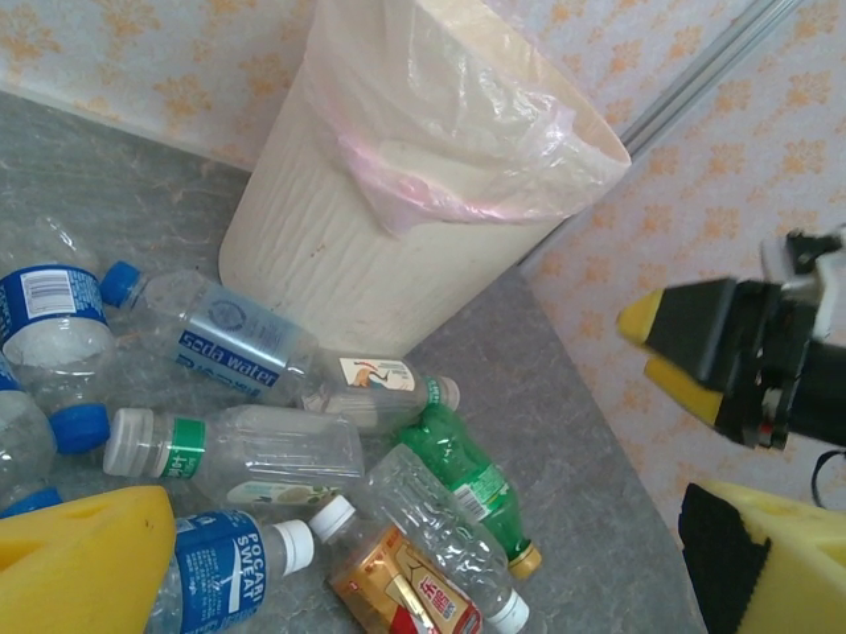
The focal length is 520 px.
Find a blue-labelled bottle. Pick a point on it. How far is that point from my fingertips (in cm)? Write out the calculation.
Where the fingertips would meet: pixel (423, 510), depth ≈ 9.4 cm
Blue-labelled bottle: pixel (189, 320), depth ≈ 36.7 cm
Ahead = object depth − fingertip depth = 36.7 − 9.4 = 27.3 cm
Right of the fingertips ≈ -16.2 cm
Down from the fingertips ≈ -3.3 cm
Total distance = √(ahead² + right² + down²) = √(27.3² + (-16.2)² + (-3.3)²) = 31.9 cm
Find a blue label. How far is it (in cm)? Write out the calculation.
Location: (221, 560)
Edge pixels: (182, 574), (265, 567)
Apparent span = √((265 − 182)² + (574 − 567)²) = 83 px
Real span ≈ 4.4 cm
Depth = focal length × real span / apparent span = 520 × 4.4 / 83 = 27.6 cm
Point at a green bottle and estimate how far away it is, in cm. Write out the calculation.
Location: (439, 439)
Edge pixels: (420, 418), (540, 559)
Apparent span = √((540 − 420)² + (559 − 418)²) = 185 px
Real span ≈ 15.7 cm
Depth = focal length × real span / apparent span = 520 × 15.7 / 185 = 44.1 cm
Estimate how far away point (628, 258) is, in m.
0.848
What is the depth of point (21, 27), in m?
0.470
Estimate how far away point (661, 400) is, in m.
0.777
